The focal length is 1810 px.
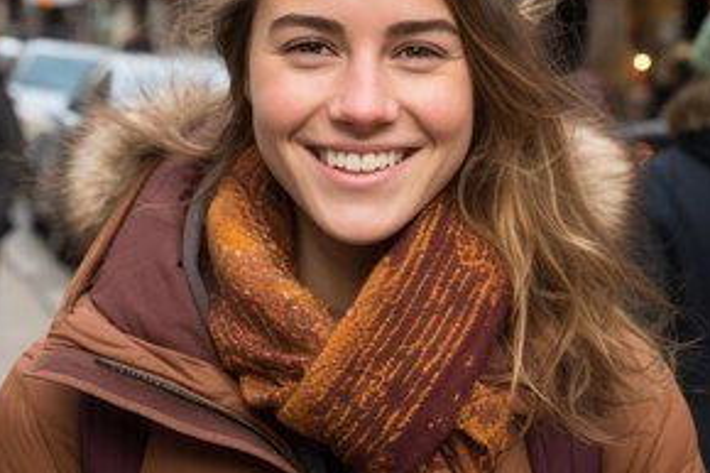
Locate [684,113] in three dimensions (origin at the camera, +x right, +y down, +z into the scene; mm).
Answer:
(729, -271, 4017)

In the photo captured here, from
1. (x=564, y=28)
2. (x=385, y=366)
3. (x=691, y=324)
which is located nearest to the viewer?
(x=385, y=366)

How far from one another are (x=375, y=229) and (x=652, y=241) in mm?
1928

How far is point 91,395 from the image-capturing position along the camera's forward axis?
1945mm

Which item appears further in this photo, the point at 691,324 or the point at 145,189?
the point at 691,324

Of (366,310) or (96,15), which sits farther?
(96,15)

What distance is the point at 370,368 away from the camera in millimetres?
1891

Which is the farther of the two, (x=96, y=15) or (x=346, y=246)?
(x=96, y=15)

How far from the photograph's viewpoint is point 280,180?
2056 millimetres

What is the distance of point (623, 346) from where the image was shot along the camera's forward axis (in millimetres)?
2083

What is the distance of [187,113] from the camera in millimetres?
2297

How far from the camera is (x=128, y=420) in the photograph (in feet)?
6.40

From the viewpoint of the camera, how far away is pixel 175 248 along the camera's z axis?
2.03 m

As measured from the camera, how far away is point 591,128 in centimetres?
224

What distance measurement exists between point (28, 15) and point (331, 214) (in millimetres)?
63523

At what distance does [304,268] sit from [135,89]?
484 mm

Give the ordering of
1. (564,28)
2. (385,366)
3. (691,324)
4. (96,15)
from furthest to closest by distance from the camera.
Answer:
(96,15) > (691,324) > (564,28) > (385,366)

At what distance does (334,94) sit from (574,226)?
358mm

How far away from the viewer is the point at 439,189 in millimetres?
2052

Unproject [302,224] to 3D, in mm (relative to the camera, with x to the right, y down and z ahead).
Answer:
(-63, -15, 2156)

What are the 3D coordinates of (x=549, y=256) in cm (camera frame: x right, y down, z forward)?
(22, 2, 208)

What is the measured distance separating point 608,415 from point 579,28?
74cm

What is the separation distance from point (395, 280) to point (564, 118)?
0.35m
